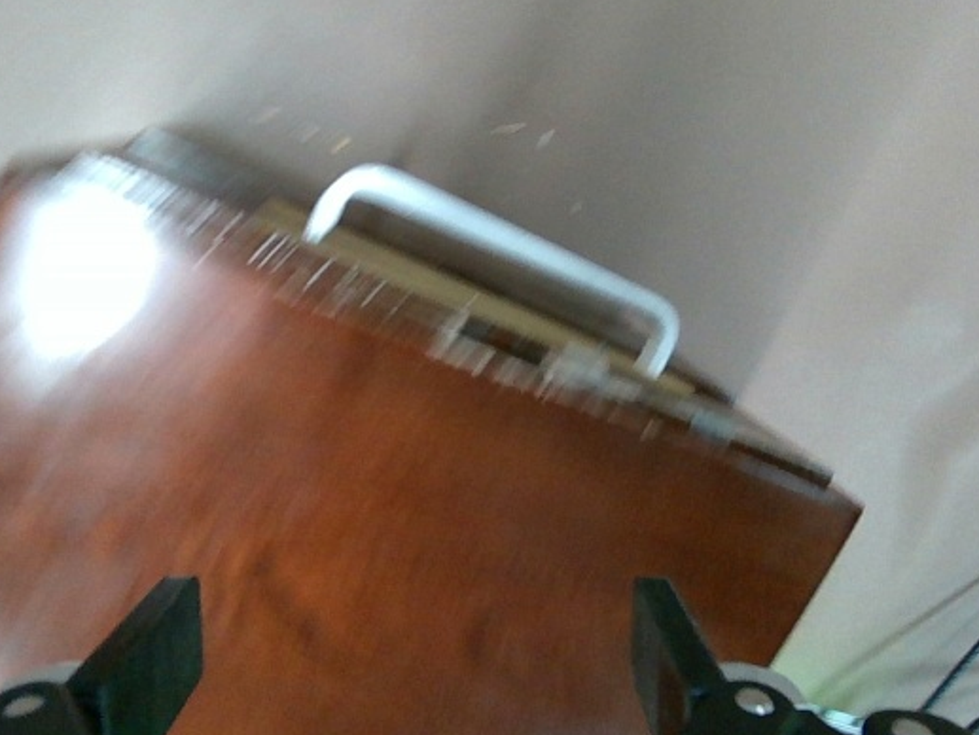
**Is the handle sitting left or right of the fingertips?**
Left

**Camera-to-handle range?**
28.9 centimetres

